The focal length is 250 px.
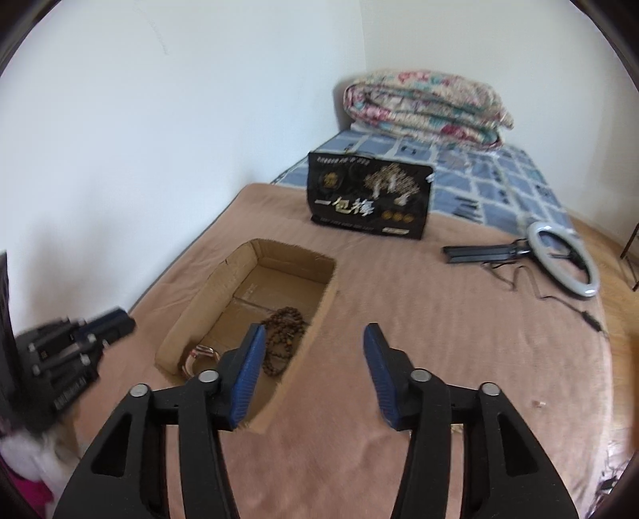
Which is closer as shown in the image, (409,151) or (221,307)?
(221,307)

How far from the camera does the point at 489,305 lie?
12.79 inches

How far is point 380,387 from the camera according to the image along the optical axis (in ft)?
0.276

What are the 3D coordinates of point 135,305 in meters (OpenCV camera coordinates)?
(-0.373, 0.084, 0.410)

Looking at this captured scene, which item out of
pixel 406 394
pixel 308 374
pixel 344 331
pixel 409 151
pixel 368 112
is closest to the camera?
pixel 406 394

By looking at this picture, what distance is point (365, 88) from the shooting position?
0.800 metres

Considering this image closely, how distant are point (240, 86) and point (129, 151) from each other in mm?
328

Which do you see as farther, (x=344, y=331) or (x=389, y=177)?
(x=389, y=177)

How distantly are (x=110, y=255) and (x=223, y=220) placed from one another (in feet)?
0.914

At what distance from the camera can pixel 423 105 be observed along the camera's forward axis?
77.3 centimetres

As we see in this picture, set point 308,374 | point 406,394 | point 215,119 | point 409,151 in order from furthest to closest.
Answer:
1. point 409,151
2. point 215,119
3. point 308,374
4. point 406,394

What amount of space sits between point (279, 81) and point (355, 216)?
51.7 centimetres

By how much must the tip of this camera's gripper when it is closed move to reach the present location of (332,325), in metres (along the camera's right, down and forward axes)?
(0.025, 0.049, 0.213)

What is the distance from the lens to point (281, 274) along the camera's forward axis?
41.1cm

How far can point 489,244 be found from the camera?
1.343ft

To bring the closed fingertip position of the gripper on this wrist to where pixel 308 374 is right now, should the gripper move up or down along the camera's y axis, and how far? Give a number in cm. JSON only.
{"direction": "down", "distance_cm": 10.3}

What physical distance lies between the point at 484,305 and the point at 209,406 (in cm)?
40.6

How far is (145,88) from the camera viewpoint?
0.280 metres

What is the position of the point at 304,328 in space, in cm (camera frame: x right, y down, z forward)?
(-1.4, 8.8, 33.5)

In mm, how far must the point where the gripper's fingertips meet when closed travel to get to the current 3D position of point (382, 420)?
200

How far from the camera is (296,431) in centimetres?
24.2

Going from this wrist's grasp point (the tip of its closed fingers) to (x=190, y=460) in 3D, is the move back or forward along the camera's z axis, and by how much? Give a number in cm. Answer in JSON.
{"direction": "back", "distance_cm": 8.7}

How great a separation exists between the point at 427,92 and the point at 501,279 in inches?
30.81

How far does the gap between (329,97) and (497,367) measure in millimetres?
1059

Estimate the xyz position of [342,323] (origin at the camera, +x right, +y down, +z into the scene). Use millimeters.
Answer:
(39, 82, 343)

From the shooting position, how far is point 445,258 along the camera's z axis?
40.7cm
